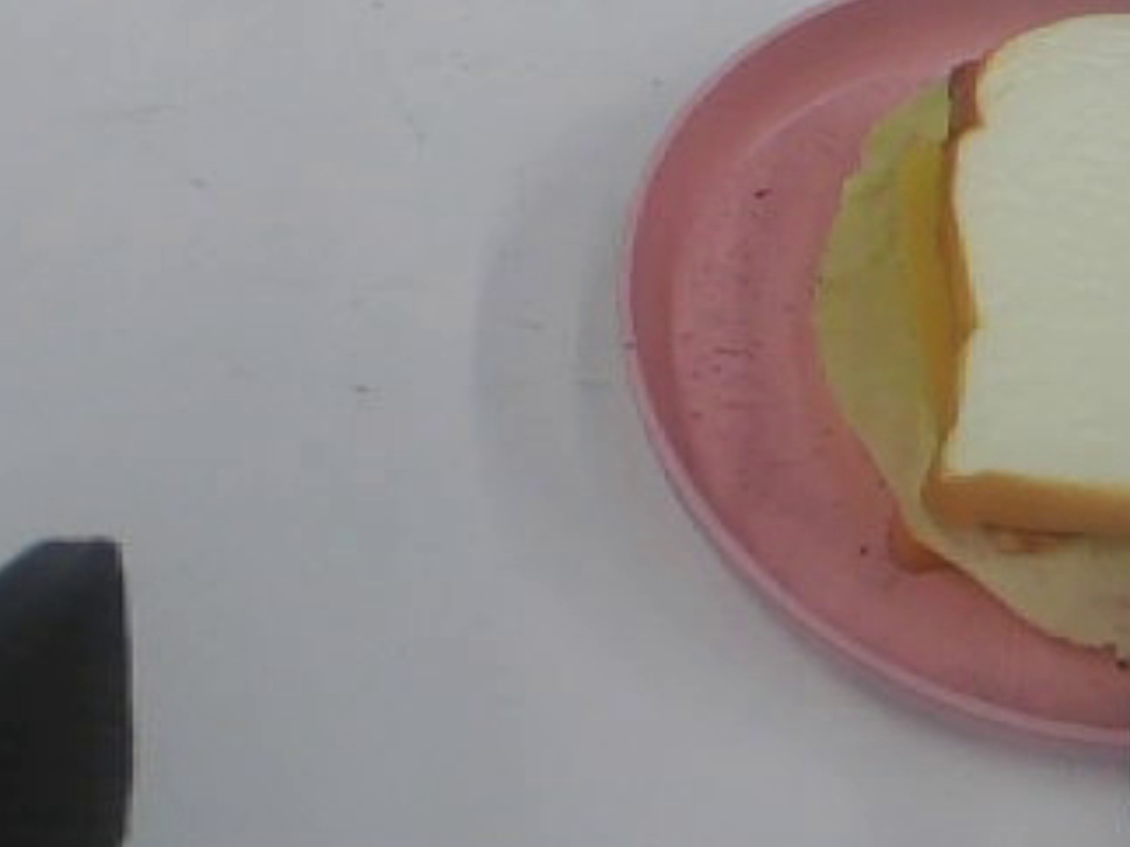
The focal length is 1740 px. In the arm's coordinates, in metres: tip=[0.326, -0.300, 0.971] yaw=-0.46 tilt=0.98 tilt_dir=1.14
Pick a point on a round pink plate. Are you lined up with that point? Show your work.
Round pink plate: pixel (743, 358)
Where the gripper would land, going straight down: below the picture
Offset right in the picture ~ 0.023 m
Offset up in the picture ~ 0.168 m
Picture right, in the arm's axes = (cos(yaw), sin(yaw)) = (cos(-0.46), sin(-0.46)) = (0.896, -0.444)
Picture up, in the arm's axes = (-sin(yaw), cos(yaw)) = (0.444, 0.896)
Move = offset right * picture right + offset up * picture up = 0.023 * (0.896, -0.444) + 0.168 * (0.444, 0.896) = (0.095, 0.140) m
Target = tip + move = (0.326, -0.300) + (0.095, 0.140) = (0.421, -0.160) m
Distance to move = sqrt(0.095**2 + 0.140**2) = 0.169 m
Lined up (within 0.02 m)? 0.169 >= 0.02, so no
